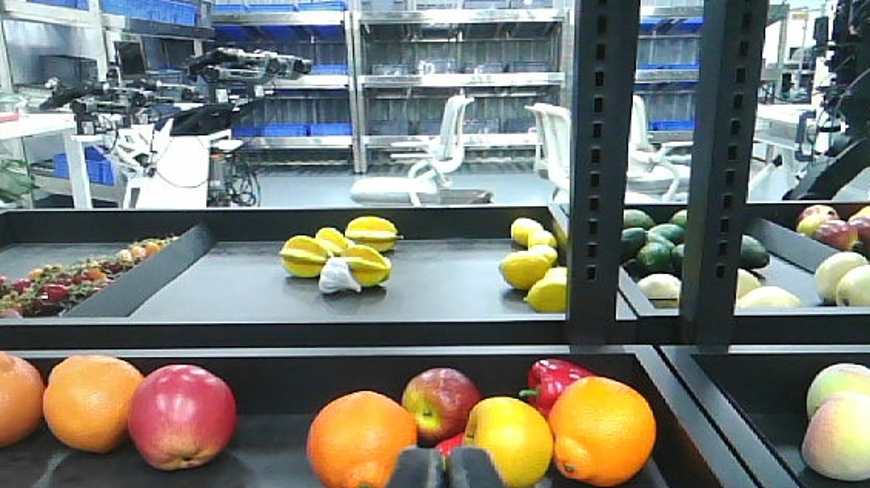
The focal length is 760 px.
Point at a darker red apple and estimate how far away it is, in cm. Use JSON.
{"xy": [184, 407], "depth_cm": 68.6}
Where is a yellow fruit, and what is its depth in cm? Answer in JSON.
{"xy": [302, 253], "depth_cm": 132.3}
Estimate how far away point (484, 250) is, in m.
1.513
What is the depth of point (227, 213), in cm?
159.2
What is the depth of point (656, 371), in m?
0.761
